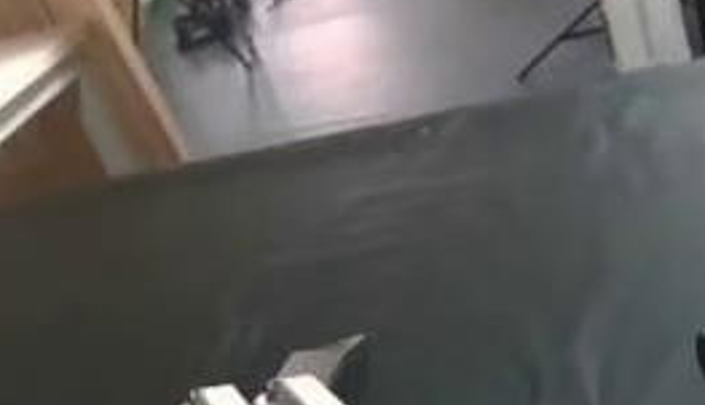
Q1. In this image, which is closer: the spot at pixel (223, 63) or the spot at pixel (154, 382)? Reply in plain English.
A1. The spot at pixel (223, 63) and the spot at pixel (154, 382) differ in depth, and the closer of them is the spot at pixel (154, 382).

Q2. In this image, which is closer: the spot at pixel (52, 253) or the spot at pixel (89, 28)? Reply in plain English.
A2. The spot at pixel (52, 253) and the spot at pixel (89, 28) differ in depth, and the closer of them is the spot at pixel (52, 253).

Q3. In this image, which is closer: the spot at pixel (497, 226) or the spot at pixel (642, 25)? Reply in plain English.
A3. The spot at pixel (497, 226) and the spot at pixel (642, 25) differ in depth, and the closer of them is the spot at pixel (497, 226).

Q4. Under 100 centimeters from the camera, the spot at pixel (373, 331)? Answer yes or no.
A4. Yes.

